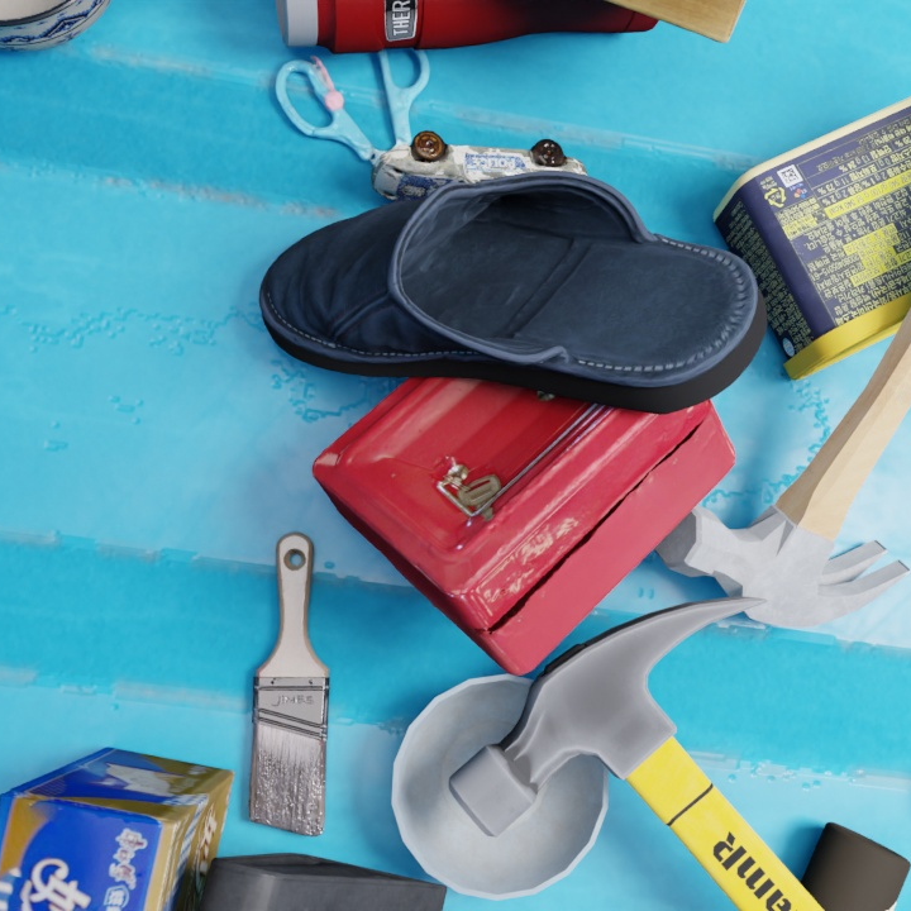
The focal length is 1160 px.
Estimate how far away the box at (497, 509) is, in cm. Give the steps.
Opposite edges: (470, 639), (707, 402)
Actual size ≈ 15.9 cm
Apparent size = sqrt((707 - 470)^2 + (639 - 402)^2) = 335 px
Distance from the camera = focal length * actual size / apparent size = 1160 * 15.9 / 335 = 55.1 cm
